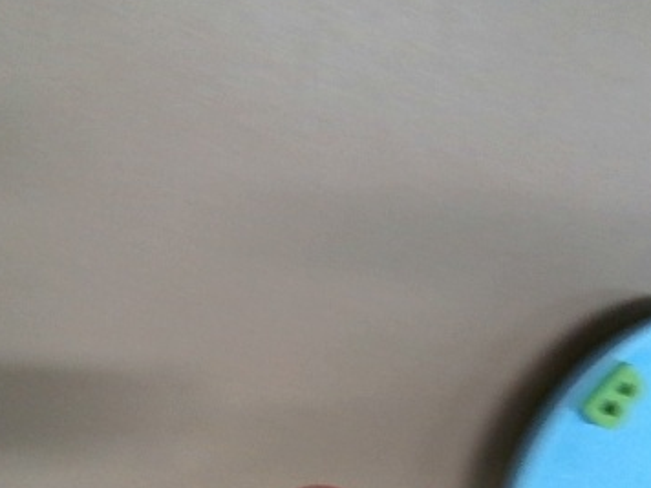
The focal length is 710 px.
depth from camera for the surface at (375, 306)
(A) 0.281 meters
(B) 0.564 meters
-> A
Need the farther of the surface at (353, 331) and the surface at (158, 68) from the camera.
(A) the surface at (158, 68)
(B) the surface at (353, 331)
-> B
Give me the depth of the surface at (487, 412).
(A) 0.626 meters
(B) 0.313 meters
(C) 1.250 meters
(D) 0.157 meters
-> B
Depth ordering question: the surface at (428, 461) in front of the surface at (306, 108) relative to the camera?
(A) No
(B) Yes
-> A
From the camera, how far is the surface at (554, 435)?
(A) 0.325 meters
(B) 0.486 meters
(C) 0.217 meters
(D) 0.145 meters
-> A
Report the point-to-point distance between the surface at (158, 68) and the surface at (487, 412).
(A) 0.199 meters
(B) 0.284 meters
(C) 0.404 meters
-> A
What is the true 3D distance from the surface at (375, 306) to the surface at (353, 331)?
-> 0.013 meters.
How far is the surface at (306, 108) to the surface at (428, 461)?
(A) 0.089 meters
(B) 0.163 meters
(C) 0.048 meters
(D) 0.026 meters
-> B
